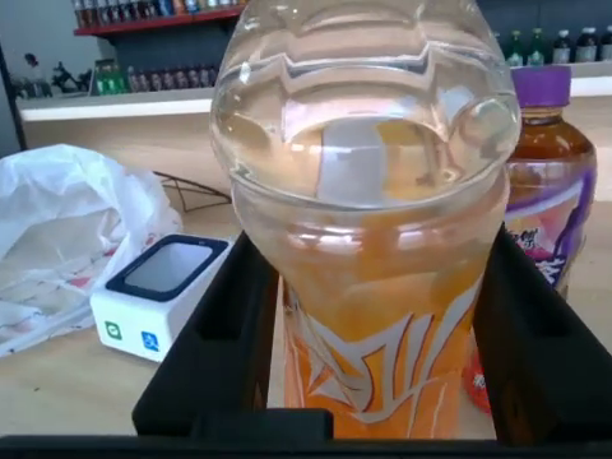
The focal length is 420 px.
Query: Tell me if the spot at <186, 300> is nearer to the camera than 50 centimeters.
Result: Yes.
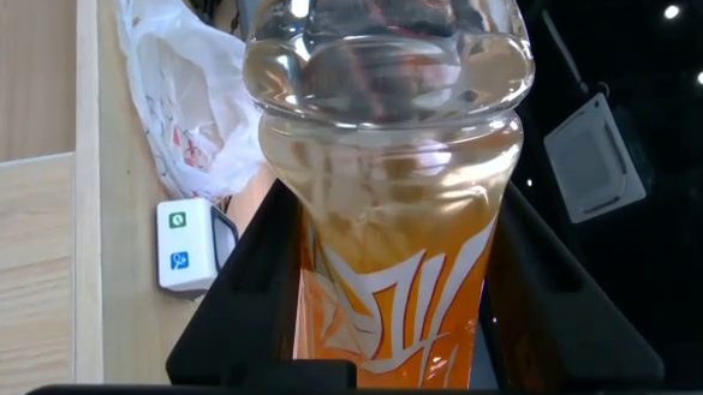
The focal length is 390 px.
Query: Tell me if the spot at <124, 348> is nearer to the camera than 50 centimeters.
Result: Yes.
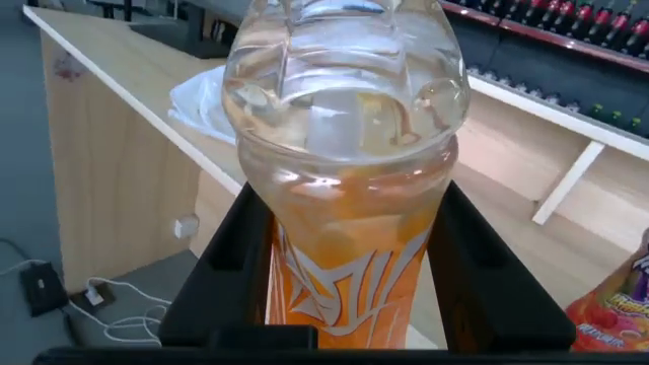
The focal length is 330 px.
Query: Tell me if the spot at <512, 330> is nearer to the camera than 11 centimeters.
Result: Yes.
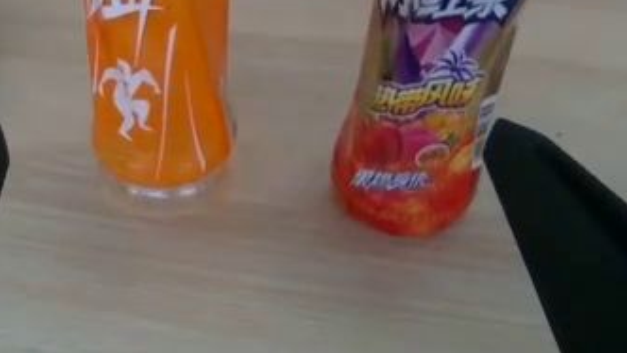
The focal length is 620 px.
Query: Tell me if the spot at <142, 308> is nearer to the camera than 60 centimeters.
Result: Yes.
